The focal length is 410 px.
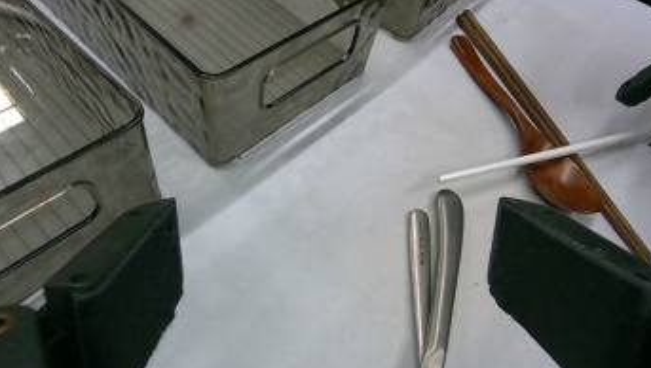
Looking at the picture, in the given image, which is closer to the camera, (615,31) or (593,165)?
(593,165)

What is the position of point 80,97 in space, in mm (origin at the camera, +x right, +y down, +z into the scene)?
(-145, -51, 236)

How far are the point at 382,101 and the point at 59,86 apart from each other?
0.221 m

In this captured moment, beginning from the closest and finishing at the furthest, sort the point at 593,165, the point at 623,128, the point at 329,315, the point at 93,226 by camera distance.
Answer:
the point at 93,226 < the point at 329,315 < the point at 593,165 < the point at 623,128

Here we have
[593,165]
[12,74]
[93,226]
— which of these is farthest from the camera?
[593,165]

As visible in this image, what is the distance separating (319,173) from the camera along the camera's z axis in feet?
0.876

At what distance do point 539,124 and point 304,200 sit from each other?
0.197 meters

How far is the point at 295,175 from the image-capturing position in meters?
0.263

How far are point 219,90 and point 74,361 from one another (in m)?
0.158

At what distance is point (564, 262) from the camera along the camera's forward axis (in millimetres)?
77

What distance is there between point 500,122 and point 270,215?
0.194m

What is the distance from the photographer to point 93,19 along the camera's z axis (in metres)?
0.253

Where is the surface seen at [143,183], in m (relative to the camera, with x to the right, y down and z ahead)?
(-0.092, 0.000, 0.203)

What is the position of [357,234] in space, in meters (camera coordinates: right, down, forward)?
(0.019, 0.030, 0.248)

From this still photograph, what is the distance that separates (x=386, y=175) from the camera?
10.83 inches

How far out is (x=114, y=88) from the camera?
0.183 metres

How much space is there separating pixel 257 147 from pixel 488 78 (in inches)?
7.69

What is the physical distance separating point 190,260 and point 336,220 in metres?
0.088

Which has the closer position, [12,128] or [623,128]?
[12,128]

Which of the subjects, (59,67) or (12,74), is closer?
(59,67)

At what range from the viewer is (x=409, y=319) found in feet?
0.736

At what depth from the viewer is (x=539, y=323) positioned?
0.084 meters

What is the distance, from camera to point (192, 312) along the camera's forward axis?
0.206m
